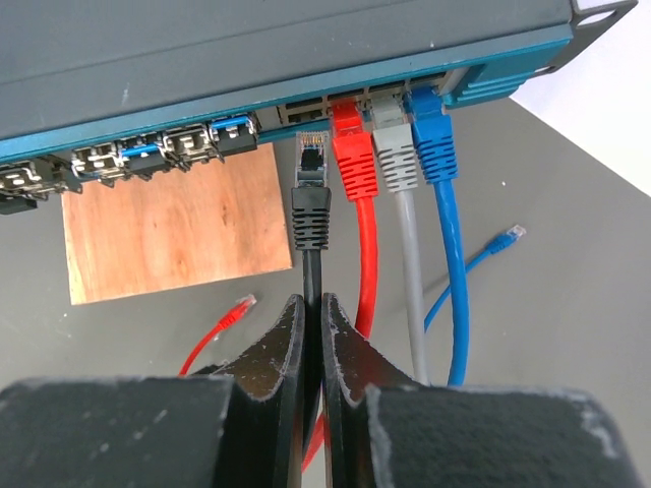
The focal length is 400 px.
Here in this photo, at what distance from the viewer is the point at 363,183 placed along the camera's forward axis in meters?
0.14

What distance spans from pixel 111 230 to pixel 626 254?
54.3 centimetres

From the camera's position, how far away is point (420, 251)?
419 mm

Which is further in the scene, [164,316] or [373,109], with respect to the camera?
[164,316]

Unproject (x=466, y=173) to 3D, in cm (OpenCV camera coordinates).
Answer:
(15.3, -8.0, 43.0)

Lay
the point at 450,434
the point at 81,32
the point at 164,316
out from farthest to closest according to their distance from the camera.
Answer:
1. the point at 164,316
2. the point at 81,32
3. the point at 450,434

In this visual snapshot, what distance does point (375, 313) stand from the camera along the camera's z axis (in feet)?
1.34

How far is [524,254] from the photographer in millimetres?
422

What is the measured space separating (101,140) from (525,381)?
0.43 metres

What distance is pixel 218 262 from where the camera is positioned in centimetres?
40.3

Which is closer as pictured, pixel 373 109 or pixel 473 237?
pixel 373 109

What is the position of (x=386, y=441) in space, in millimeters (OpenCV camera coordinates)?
(6, 18, 36)

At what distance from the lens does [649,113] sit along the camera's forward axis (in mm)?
437

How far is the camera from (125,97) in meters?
0.11

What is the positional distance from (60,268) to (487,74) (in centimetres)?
43.4

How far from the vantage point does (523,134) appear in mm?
437

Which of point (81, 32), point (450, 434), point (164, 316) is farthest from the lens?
point (164, 316)

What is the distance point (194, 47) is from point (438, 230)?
1.142ft

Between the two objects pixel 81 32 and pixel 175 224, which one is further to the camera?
pixel 175 224

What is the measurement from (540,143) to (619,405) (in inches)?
11.29

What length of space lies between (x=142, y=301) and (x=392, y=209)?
27.4 cm

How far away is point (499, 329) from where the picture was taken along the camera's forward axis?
0.41 m

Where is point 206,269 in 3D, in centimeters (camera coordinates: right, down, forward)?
(-11.9, 2.3, 40.2)
